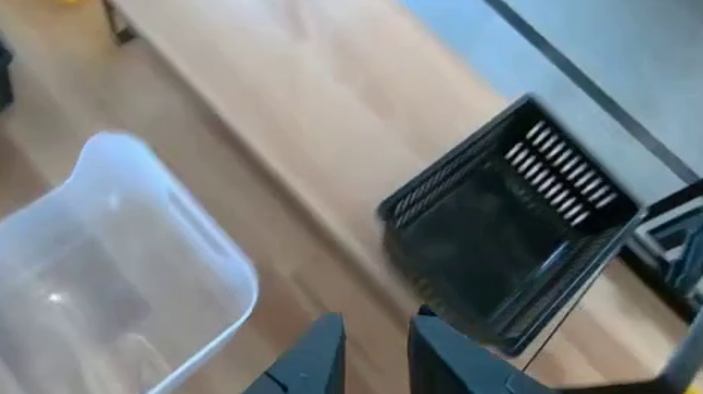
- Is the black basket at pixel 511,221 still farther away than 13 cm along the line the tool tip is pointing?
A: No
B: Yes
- B
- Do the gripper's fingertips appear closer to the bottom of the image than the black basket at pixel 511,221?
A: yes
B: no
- A
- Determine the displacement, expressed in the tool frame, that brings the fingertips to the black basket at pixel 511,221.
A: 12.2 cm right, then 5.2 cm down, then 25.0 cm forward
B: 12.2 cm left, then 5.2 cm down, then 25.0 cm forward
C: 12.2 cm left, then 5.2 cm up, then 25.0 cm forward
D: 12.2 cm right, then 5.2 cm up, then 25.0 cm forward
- A
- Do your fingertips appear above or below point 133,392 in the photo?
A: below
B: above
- B
